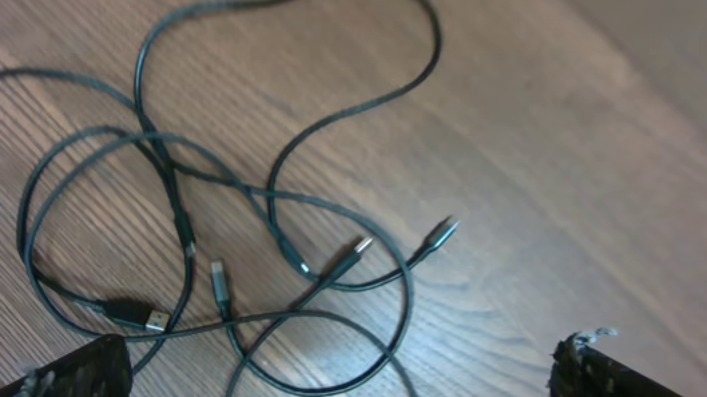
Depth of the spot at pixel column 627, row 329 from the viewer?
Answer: approx. 350 mm
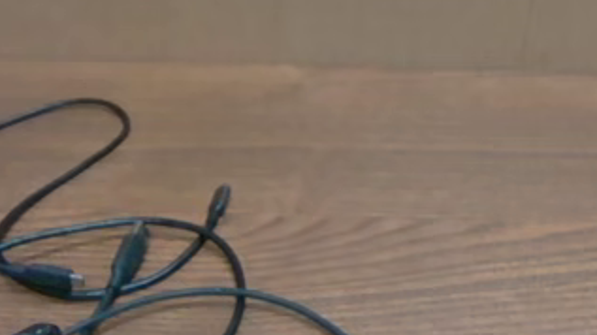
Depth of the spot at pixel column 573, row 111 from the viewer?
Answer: approx. 521 mm
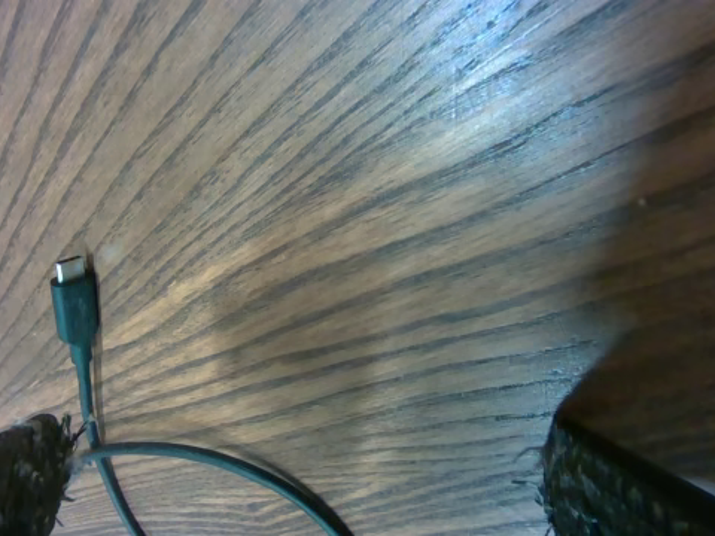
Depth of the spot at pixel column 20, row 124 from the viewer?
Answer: approx. 134 mm
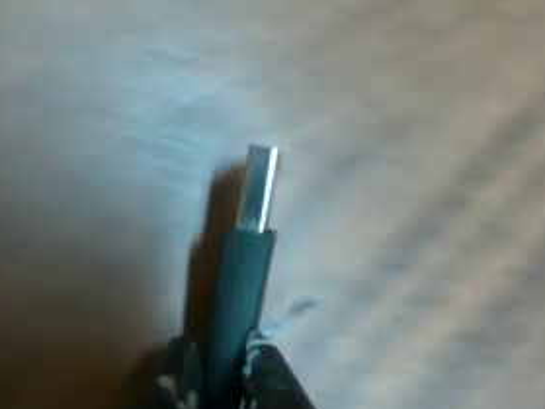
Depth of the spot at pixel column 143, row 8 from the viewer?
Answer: approx. 111 mm
